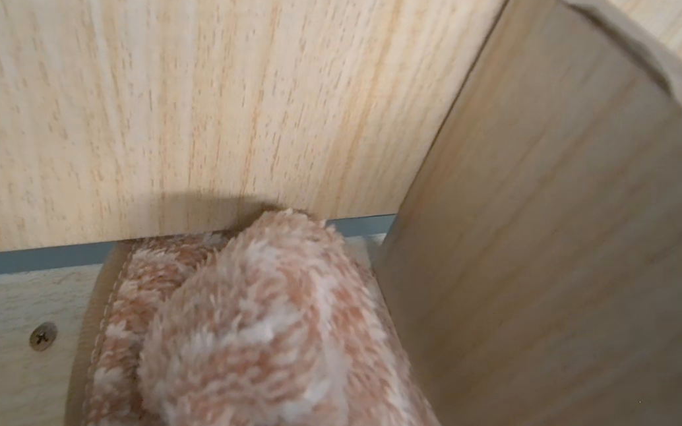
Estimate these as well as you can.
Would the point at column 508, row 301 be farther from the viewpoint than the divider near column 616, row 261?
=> yes
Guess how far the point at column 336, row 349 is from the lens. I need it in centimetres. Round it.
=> 8 cm
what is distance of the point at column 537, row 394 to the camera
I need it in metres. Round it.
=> 0.12 m
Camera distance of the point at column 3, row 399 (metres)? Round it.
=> 0.12 m
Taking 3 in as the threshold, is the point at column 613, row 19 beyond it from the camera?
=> yes
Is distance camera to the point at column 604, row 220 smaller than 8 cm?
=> no
